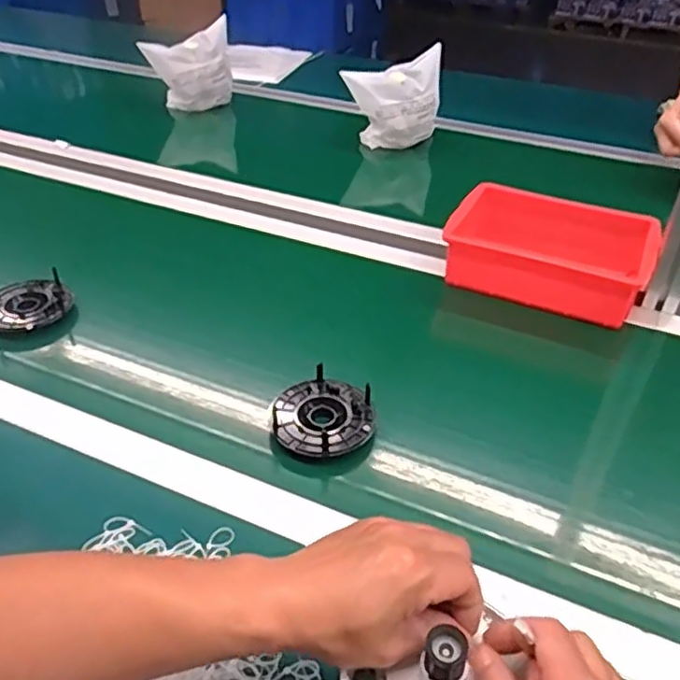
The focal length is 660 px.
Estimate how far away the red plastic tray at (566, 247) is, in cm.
85.4
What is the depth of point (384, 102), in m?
1.132
